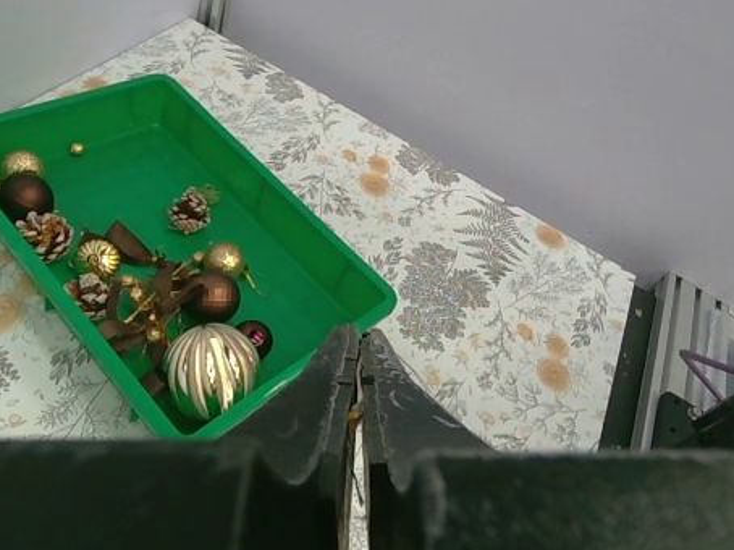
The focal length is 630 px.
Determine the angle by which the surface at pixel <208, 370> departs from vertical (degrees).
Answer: 61
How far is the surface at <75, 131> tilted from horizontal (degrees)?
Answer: 78
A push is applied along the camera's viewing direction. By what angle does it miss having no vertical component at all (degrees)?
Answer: 47
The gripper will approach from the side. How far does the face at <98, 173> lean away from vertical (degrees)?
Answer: 90
